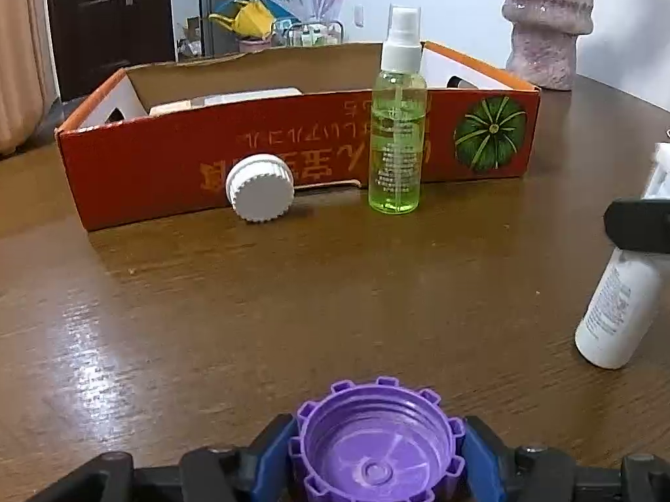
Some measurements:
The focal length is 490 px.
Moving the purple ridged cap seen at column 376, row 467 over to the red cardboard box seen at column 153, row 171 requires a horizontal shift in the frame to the left.
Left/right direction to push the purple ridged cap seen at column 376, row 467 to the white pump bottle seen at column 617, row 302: right.
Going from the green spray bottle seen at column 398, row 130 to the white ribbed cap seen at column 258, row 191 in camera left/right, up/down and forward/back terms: 81 mm to the left, 34 mm down and 5 mm forward.
